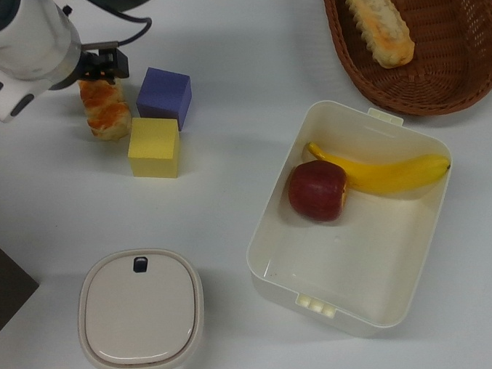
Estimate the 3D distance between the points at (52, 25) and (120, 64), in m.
0.21
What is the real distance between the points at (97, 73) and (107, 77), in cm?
1.9
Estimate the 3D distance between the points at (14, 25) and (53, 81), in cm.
15.5
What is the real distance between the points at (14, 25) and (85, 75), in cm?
25.8
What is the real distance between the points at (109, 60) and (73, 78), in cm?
5.2
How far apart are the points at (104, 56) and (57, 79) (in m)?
0.10
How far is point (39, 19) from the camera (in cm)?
56.3
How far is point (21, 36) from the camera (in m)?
0.55
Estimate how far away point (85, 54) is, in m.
0.76
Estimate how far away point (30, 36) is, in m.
0.56
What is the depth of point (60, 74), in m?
0.68
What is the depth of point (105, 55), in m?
0.77
